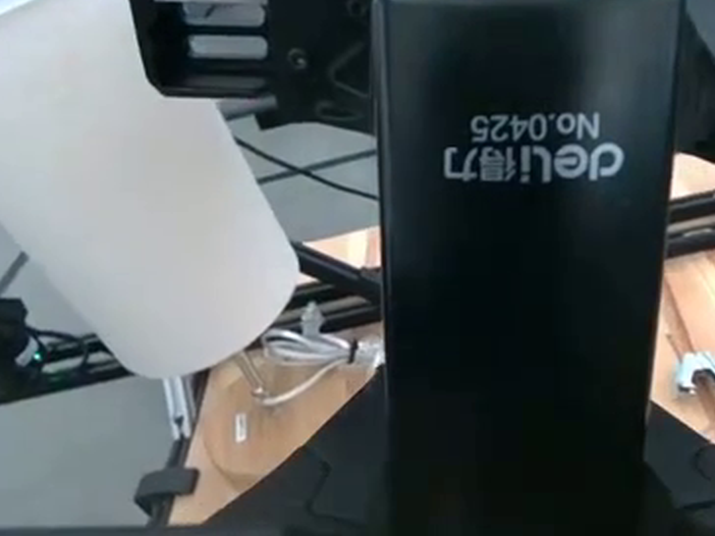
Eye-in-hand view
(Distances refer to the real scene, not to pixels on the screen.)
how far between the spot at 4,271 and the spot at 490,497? I get 327 centimeters.
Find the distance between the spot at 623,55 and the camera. The spot at 623,55 sits about 6 centimeters away.
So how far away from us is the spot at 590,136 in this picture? I'd say 6 centimeters.
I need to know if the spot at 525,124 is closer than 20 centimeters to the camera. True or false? True.
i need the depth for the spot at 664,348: 55 centimeters or so.
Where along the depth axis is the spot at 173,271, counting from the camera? 42 centimeters.
